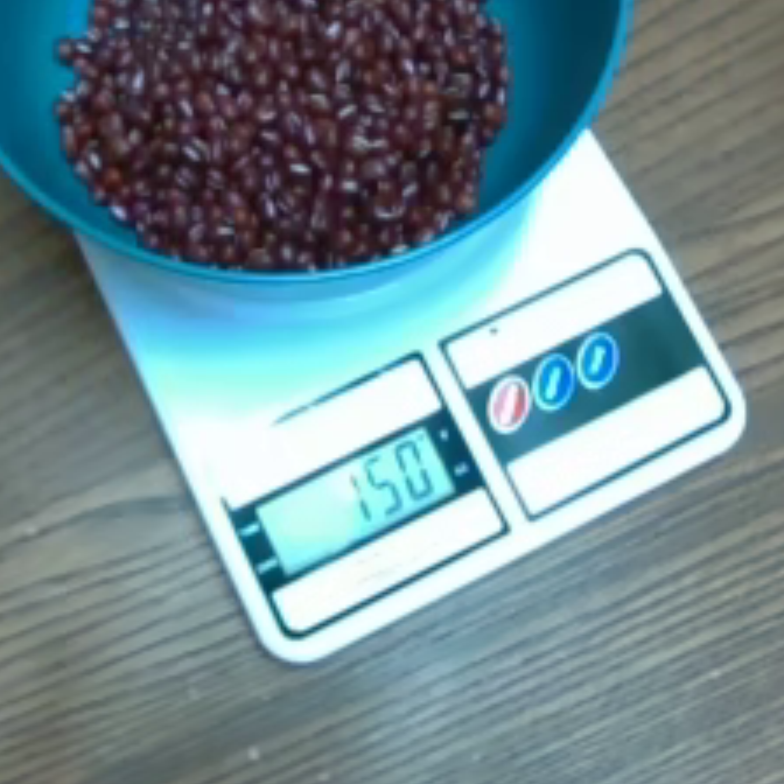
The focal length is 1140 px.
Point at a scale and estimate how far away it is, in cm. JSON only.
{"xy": [418, 418], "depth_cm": 32.0}
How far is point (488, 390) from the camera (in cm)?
32.2
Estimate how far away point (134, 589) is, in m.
0.324
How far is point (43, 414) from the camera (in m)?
0.340
